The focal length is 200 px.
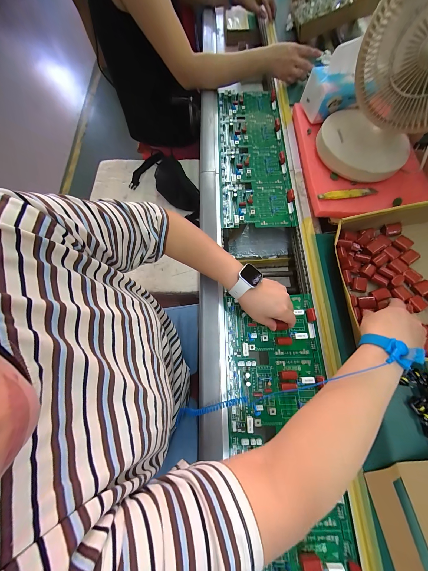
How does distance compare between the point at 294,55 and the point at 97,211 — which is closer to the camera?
the point at 97,211

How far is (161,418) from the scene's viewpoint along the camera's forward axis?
250 millimetres

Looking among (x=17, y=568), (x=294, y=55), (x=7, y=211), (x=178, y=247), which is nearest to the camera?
(x=17, y=568)

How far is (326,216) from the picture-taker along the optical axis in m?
0.440

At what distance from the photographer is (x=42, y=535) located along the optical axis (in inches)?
5.36

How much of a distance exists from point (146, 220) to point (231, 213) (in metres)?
0.222

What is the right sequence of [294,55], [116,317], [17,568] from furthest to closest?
[294,55], [116,317], [17,568]

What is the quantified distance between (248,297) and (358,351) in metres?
0.164

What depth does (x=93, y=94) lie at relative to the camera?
1.456 metres

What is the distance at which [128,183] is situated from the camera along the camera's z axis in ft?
2.594

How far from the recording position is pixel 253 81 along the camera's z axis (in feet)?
2.351

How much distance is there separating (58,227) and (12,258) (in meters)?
0.052

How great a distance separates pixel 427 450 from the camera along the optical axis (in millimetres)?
323

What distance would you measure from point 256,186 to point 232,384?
45.1 cm

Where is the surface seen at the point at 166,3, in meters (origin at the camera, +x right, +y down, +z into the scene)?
(-0.099, -0.589, 0.428)

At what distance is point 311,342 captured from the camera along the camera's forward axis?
15.26 inches

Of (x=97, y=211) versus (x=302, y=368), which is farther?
(x=302, y=368)

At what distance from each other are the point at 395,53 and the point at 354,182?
191 millimetres

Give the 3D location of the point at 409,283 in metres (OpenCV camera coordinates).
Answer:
(0.360, -0.003, 0.377)

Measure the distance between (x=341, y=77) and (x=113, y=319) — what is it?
0.671 meters

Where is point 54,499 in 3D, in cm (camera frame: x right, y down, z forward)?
(-11.6, 15.6, 14.9)

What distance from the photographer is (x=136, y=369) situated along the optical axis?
24.7 centimetres

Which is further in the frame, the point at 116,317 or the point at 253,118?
the point at 253,118
